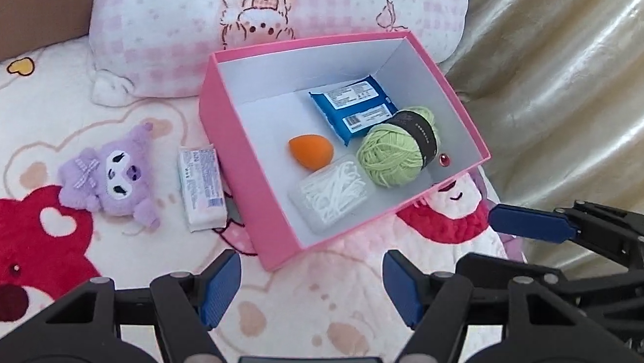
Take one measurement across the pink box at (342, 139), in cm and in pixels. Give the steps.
Actual size ~ 21.9 cm
Edge pixels: (295, 40), (379, 216)
Size in the image = sqrt((379 - 295)**2 + (216 - 40)**2) = 195 px
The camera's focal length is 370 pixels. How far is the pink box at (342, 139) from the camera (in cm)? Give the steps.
Depth = focal length * actual size / size in the image = 370 * 21.9 / 195 = 41.6 cm
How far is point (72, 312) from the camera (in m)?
0.074
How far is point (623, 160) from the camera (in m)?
0.502
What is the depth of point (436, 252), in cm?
43.9
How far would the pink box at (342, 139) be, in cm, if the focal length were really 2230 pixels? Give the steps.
Depth = focal length * actual size / size in the image = 2230 * 21.9 / 195 = 250.4 cm
